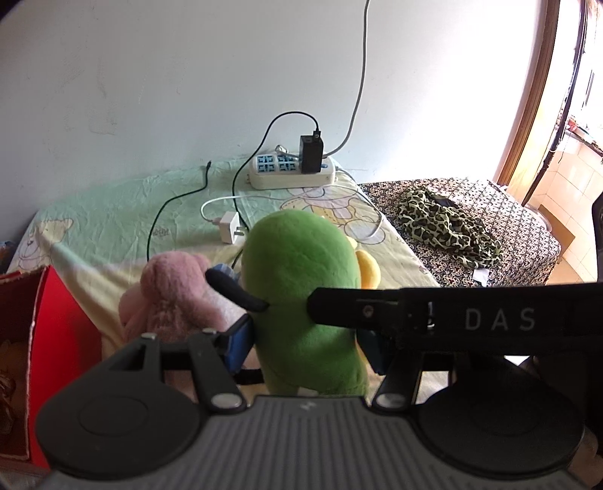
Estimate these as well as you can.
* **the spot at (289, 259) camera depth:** 12.6 centimetres
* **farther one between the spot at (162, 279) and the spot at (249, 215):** The spot at (249, 215)
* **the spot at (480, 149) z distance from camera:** 90.6 centimetres
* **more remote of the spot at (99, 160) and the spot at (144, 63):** The spot at (99, 160)
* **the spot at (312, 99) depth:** 58.5 centimetres
